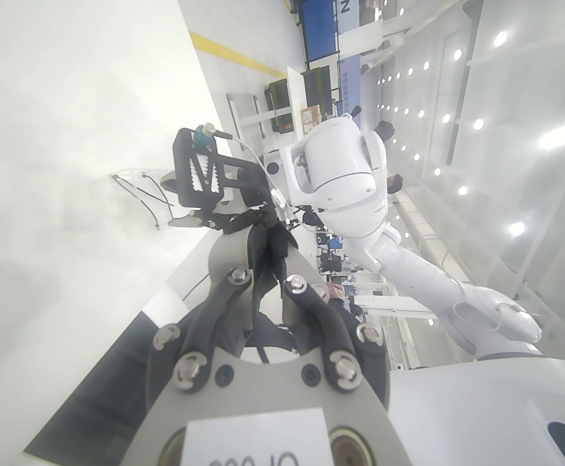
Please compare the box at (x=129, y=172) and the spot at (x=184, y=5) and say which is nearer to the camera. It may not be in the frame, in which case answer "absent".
the box at (x=129, y=172)
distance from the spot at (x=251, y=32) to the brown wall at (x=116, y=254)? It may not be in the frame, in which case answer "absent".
absent
